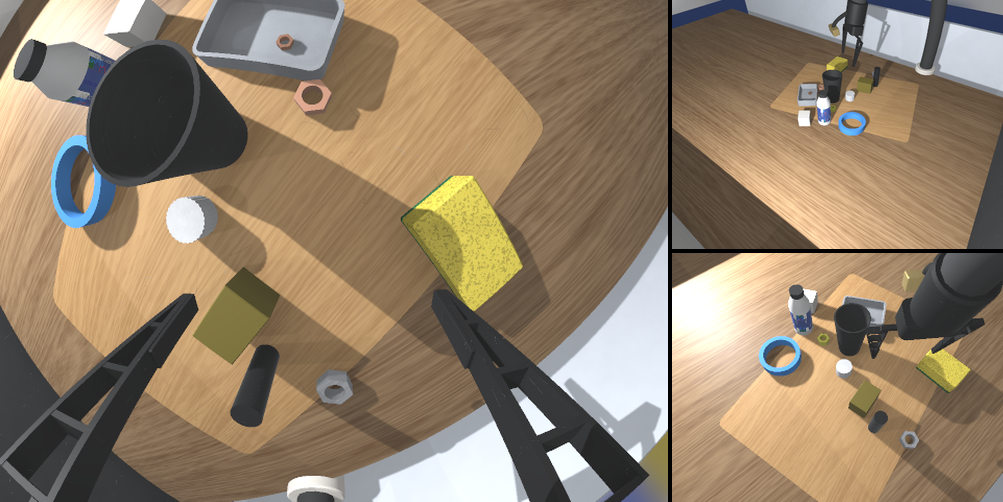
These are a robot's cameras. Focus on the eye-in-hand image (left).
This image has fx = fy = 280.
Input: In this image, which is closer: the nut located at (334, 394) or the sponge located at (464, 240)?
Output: The sponge is closer.
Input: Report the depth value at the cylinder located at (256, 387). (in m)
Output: Close to 0.195 m.
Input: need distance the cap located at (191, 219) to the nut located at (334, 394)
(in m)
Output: Roughly 0.216 m.
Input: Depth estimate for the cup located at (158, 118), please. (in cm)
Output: Roughly 15.4 cm.
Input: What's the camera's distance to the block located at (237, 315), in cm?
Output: Roughly 19.6 cm.
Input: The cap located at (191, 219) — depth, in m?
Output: 0.198 m, roughly.
